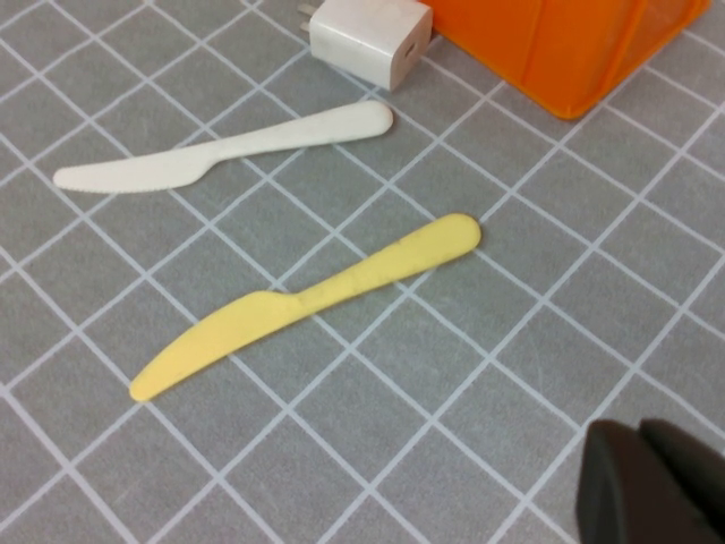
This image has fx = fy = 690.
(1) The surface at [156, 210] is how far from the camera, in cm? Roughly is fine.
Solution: 35 cm
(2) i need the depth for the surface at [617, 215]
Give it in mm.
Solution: 346 mm
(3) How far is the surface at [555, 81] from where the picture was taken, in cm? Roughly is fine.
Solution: 36 cm
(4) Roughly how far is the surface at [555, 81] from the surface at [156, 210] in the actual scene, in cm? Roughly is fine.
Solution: 22 cm
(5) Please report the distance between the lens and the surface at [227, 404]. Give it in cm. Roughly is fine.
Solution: 30 cm
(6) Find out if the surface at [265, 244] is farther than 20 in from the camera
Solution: No
